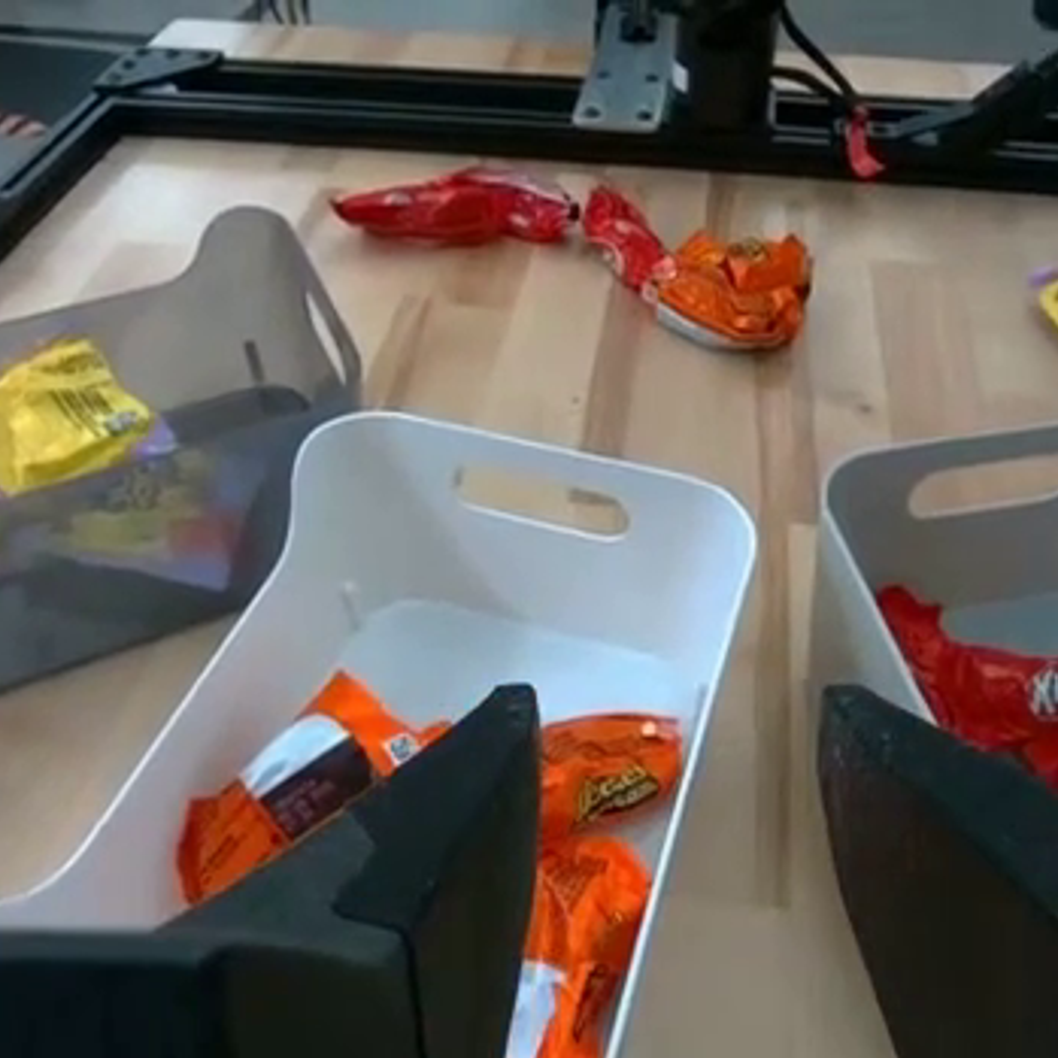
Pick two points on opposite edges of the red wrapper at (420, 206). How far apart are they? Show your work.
Real size ≈ 12.3 cm
Edges: (334, 206), (574, 206)
Size in pixels = 574 - 334 = 240 px
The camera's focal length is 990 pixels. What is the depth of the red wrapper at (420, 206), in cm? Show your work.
Depth = focal length × real size / size in pixels = 990 × 12.3 / 240 = 50.7 cm
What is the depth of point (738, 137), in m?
0.56
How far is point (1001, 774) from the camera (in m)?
0.08
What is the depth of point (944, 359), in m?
0.45
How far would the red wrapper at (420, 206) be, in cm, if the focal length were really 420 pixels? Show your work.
Depth = focal length × real size / size in pixels = 420 × 12.3 / 240 = 21.5 cm
